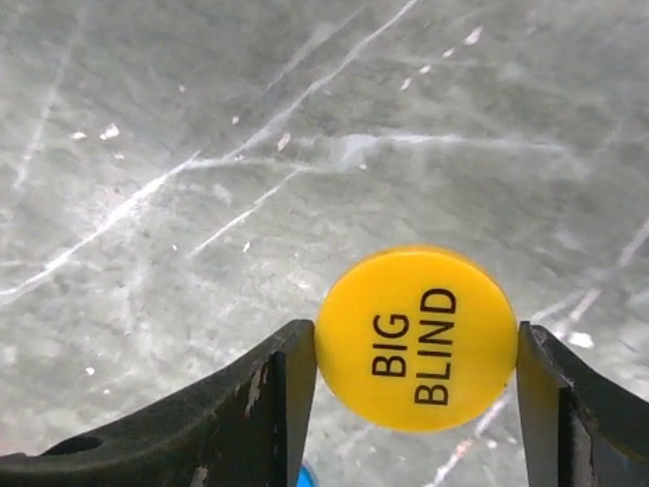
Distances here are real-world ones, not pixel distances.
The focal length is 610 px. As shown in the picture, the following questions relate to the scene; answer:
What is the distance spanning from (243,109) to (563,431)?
0.19m

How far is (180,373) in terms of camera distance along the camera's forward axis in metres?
0.27

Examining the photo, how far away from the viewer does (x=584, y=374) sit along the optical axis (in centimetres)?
9.9

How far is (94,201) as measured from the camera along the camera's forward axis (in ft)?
0.86

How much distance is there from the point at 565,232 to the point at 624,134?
0.04 metres

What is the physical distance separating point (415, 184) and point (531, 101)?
0.06 m

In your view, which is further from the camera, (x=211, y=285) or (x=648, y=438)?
(x=211, y=285)

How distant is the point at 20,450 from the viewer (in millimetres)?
294

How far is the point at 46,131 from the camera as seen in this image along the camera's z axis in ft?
0.86

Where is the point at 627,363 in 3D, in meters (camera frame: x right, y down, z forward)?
(0.126, 0.050, 0.234)

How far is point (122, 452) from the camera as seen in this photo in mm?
77

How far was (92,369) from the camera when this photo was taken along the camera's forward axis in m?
0.28

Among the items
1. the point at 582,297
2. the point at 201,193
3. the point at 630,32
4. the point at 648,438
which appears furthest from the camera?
the point at 201,193

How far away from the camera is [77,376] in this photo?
11.09 inches

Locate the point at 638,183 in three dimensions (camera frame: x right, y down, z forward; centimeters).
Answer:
(12.2, -2.4, 22.0)

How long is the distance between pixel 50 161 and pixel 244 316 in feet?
0.32

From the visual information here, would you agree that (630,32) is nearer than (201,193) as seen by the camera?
Yes

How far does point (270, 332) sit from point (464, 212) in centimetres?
9.5

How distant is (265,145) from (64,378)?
13.5cm

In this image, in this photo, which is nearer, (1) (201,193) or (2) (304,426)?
(2) (304,426)

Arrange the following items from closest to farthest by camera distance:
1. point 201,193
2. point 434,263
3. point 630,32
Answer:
point 434,263, point 630,32, point 201,193

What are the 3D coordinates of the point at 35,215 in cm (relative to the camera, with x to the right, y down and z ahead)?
(-11.4, -1.1, 27.0)

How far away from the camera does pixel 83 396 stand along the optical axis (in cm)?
28.3
